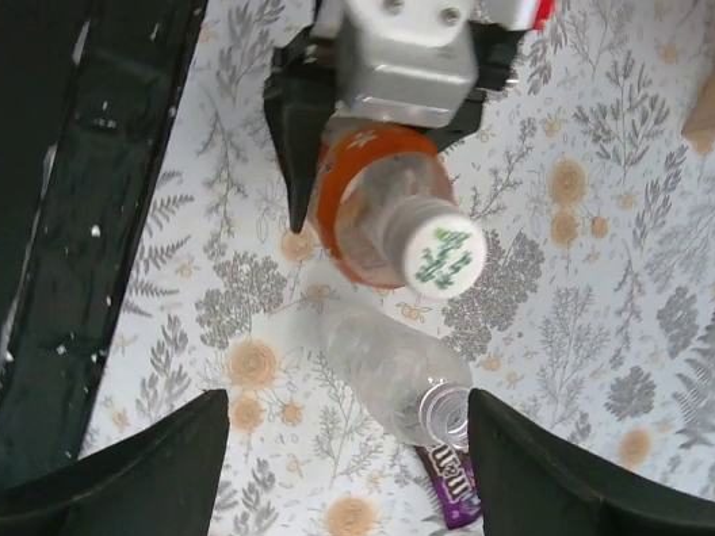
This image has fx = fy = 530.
Q: Looking at this photo, which direction (right or left) should the gripper shift to line up with the white cap at (434, 244)?
[A] right
[B] left
A: A
Q: Is the distance from the gripper's pointing line to the bottle at (394, 230) more than 3 centimeters?
[A] No
[B] Yes
A: A
